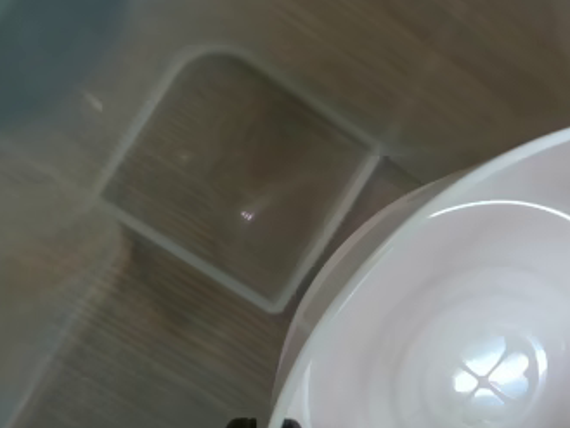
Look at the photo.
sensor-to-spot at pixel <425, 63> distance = 206 mm
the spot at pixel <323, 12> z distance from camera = 200 mm
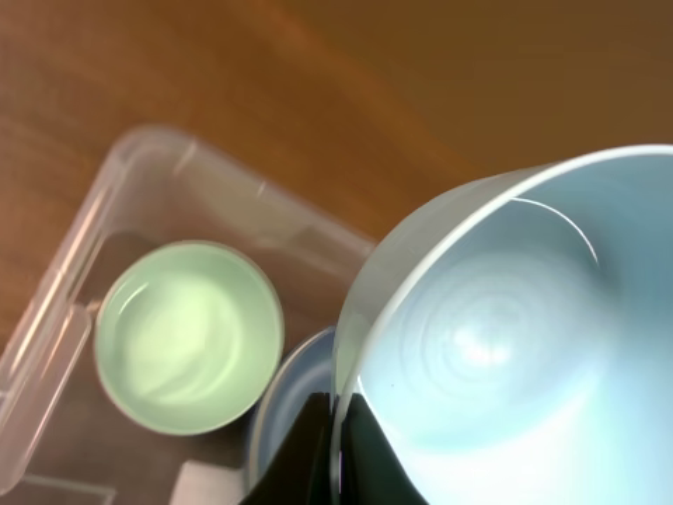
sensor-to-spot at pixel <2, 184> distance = 300 mm
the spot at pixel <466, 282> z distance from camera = 140 mm
